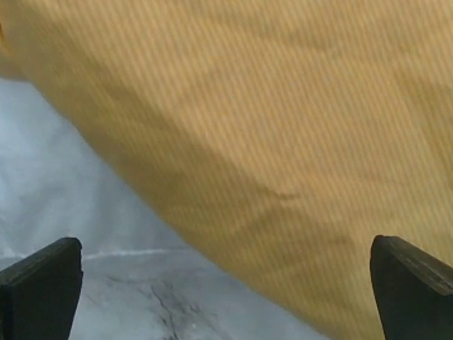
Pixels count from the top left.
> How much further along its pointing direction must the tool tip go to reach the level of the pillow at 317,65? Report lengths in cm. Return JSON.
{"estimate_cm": 4.9}
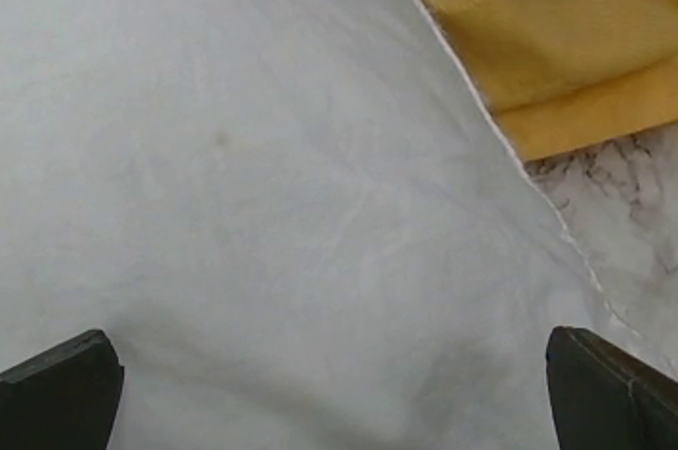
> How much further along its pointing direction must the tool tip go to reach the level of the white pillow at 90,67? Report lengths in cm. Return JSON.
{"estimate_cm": 4.7}
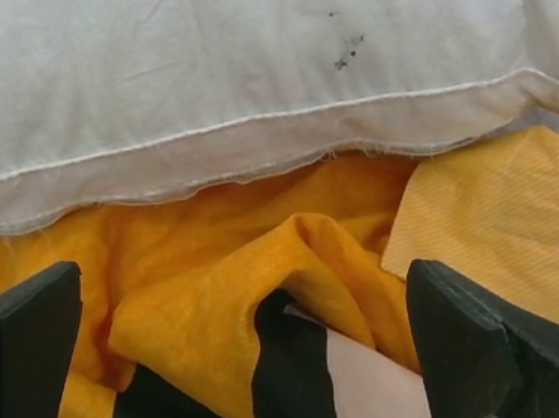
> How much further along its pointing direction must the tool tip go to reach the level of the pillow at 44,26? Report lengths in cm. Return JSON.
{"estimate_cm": 10.3}
